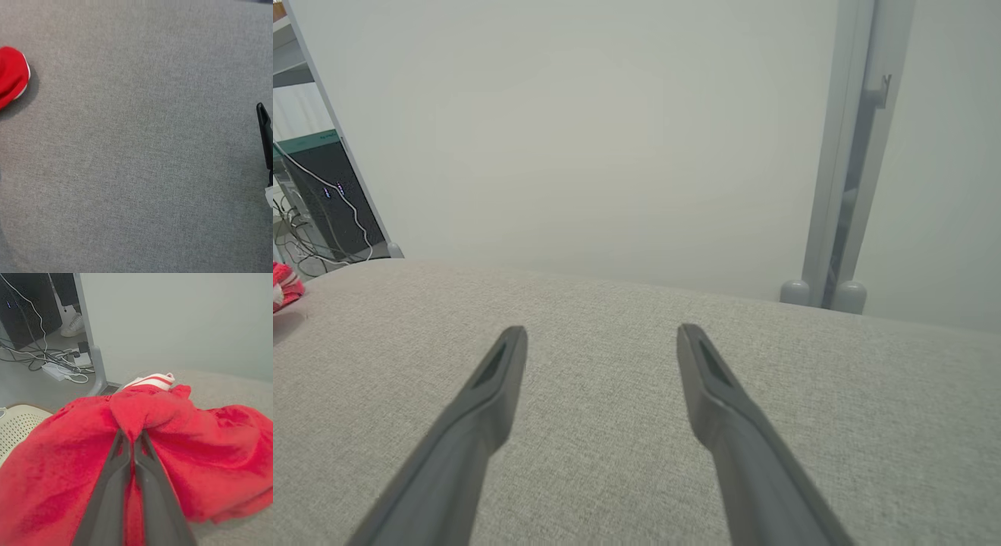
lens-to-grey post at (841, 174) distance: 51 cm
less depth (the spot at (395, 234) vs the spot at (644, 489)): The spot at (644, 489)
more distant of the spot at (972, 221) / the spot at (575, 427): The spot at (972, 221)
